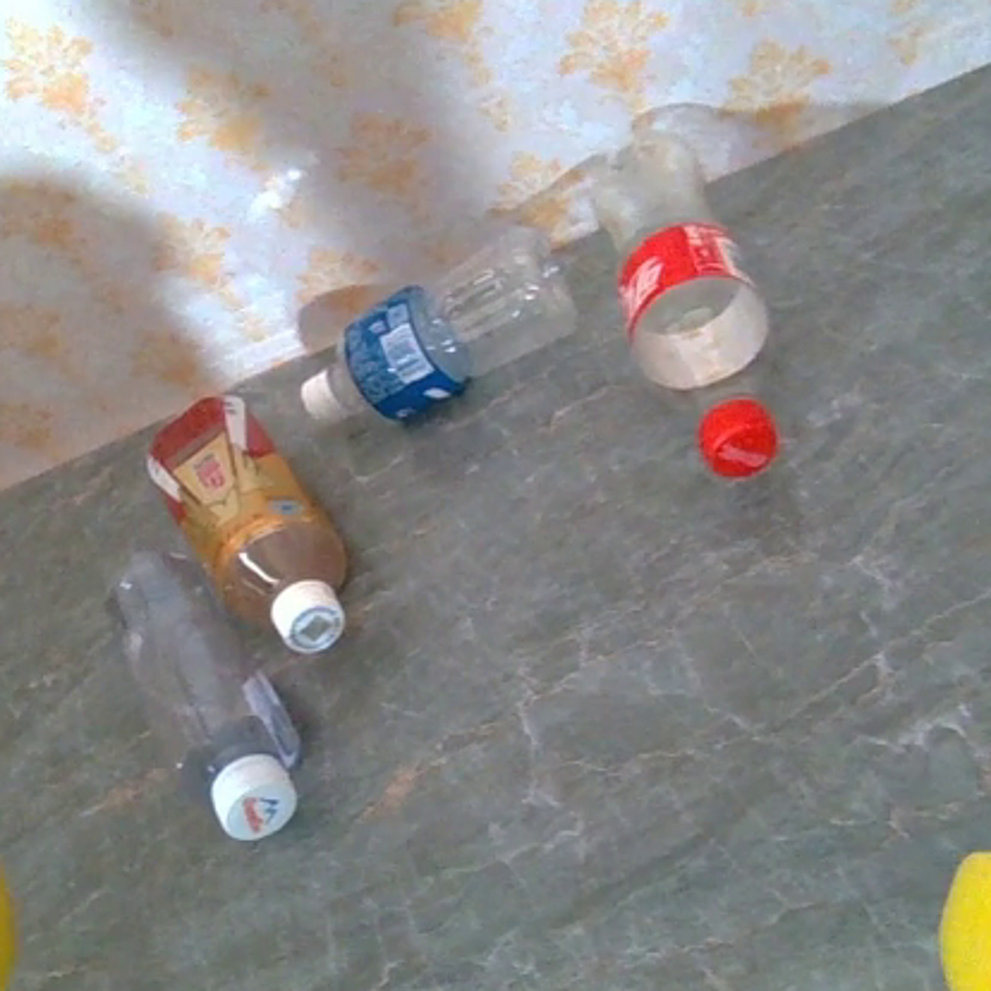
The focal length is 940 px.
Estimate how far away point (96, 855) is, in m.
0.449
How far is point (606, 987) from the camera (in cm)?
30.6
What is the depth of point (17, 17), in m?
0.494
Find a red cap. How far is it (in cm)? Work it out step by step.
Location: (733, 434)
Edge pixels: (697, 439), (776, 439)
Apparent size = 776 - 697 = 79 px
Physical size ≈ 3.1 cm
Depth = focal length · physical size / apparent size = 940 · 3.1 / 79 = 36.9 cm
